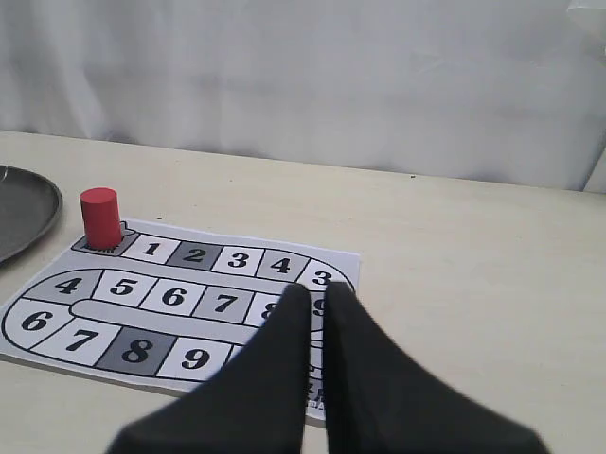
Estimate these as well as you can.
Operator: distance from camera to point x=207, y=365?
Robot: Close to 36.4 centimetres.
Operator: Along the viewing direction, how far away is point x=312, y=196?
Robot: It's roughly 63.9 centimetres from the lens.
Operator: Point x=31, y=374 from point x=312, y=196, distance?
Robot: Roughly 38.9 centimetres.
Operator: I need to know if point x=550, y=209 is closer than 200 centimetres to the camera.
Robot: yes
Operator: Could you tell me how far apart point x=317, y=409 and point x=297, y=241 really are?
Robot: That's roughly 21.9 centimetres.
Operator: Say the depth of point x=270, y=277.
Robot: About 46.9 centimetres.
